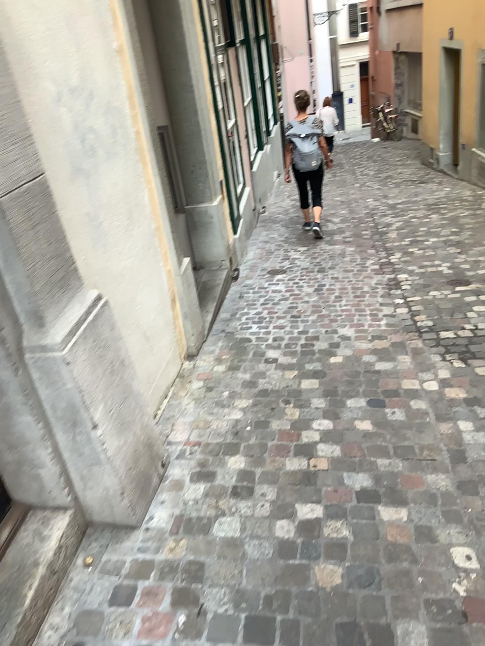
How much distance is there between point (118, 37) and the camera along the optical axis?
7.85ft

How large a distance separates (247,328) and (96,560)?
81.8 inches

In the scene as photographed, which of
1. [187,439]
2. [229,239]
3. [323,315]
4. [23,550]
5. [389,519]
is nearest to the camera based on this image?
[23,550]

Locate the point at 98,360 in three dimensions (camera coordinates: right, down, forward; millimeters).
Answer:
(-488, 154, 1838)

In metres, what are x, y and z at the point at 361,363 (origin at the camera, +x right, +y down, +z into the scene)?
(0.69, 0.27, 3.10)

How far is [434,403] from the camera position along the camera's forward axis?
2.65 m

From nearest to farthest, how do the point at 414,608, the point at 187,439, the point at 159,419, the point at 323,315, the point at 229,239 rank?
the point at 414,608
the point at 187,439
the point at 159,419
the point at 323,315
the point at 229,239

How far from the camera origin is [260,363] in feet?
10.5

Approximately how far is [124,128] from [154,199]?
41 centimetres

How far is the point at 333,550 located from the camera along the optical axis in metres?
1.83

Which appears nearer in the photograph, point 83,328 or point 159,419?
point 83,328

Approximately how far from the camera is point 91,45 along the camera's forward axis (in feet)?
7.04

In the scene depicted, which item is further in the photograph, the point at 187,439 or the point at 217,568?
the point at 187,439

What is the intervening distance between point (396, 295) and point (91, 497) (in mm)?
2806

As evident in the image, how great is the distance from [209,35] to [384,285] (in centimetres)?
243

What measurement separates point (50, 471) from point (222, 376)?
1293 millimetres

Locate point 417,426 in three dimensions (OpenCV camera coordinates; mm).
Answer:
(808, 509, 2477)

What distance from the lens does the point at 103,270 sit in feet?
7.17

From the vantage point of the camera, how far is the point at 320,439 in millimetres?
2438

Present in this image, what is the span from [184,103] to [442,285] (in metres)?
2.46

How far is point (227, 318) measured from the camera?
3914 millimetres

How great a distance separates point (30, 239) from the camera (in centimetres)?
164

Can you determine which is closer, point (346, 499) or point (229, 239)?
point (346, 499)
